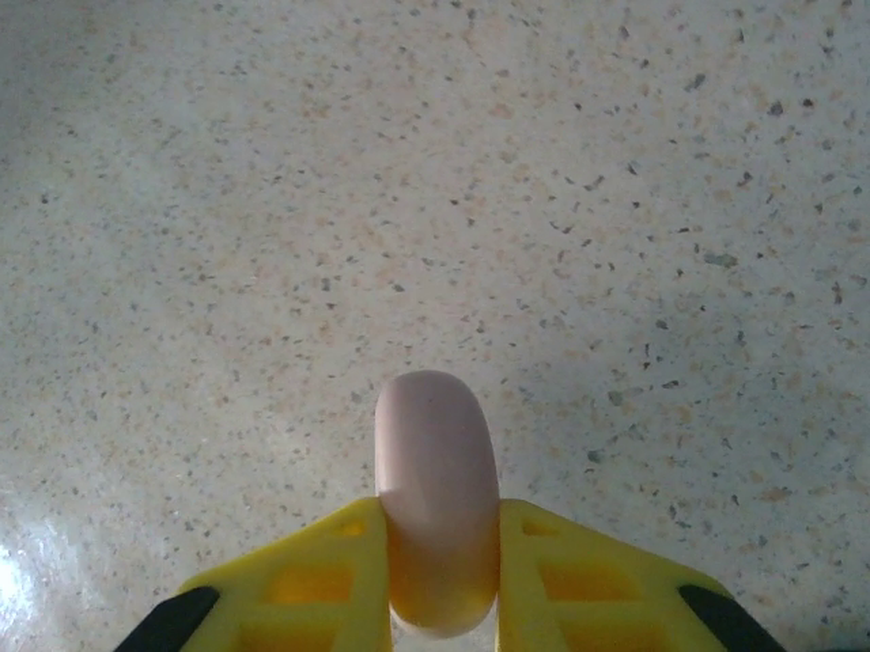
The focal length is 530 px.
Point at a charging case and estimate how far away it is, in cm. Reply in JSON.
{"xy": [435, 489], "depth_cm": 8.3}
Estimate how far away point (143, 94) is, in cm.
22.2
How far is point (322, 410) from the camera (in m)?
0.183
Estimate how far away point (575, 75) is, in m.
0.149
